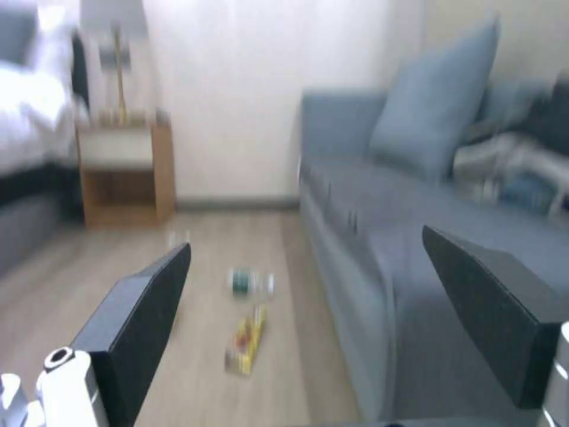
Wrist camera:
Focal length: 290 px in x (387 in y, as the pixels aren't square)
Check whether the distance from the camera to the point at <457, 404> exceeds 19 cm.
yes

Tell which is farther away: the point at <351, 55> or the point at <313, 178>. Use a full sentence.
Of the point at <351, 55> and the point at <313, 178>, the more distant from the viewpoint is the point at <351, 55>.

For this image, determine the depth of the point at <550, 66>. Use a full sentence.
From the lens, the point at <550, 66> is about 102 cm away.

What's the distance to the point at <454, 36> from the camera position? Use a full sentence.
The depth of the point at <454, 36> is 152 cm.

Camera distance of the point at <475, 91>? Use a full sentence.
The picture puts the point at <475, 91> at a depth of 109 cm.

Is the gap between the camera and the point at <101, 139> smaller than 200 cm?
yes

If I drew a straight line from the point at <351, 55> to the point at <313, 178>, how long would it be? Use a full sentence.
A straight line from the point at <351, 55> to the point at <313, 178> would be 99 cm long.

